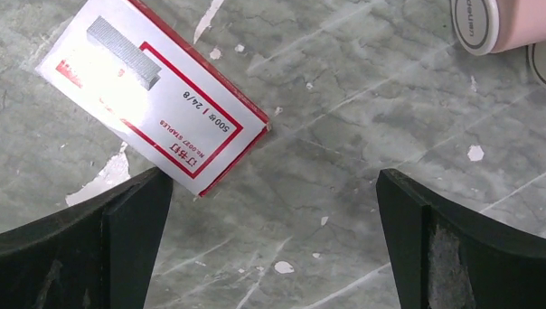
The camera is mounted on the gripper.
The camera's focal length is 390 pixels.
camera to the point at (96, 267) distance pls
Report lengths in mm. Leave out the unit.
97

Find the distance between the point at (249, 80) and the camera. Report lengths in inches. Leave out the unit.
5.6

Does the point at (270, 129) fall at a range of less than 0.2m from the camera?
yes

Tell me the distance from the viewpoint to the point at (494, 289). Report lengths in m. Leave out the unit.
0.066

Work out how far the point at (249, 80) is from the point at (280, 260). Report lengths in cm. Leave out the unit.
8.1

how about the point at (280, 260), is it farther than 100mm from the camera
yes

